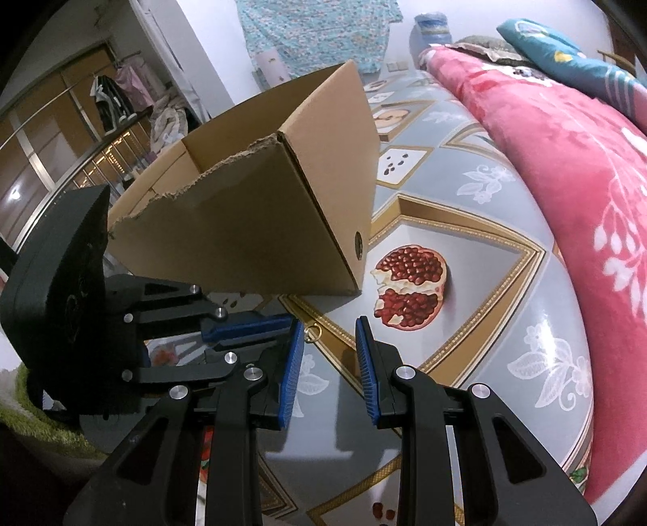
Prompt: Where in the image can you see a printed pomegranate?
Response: (411, 289)

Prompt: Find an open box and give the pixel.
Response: (263, 218)

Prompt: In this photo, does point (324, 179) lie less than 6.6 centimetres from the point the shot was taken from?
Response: Nope

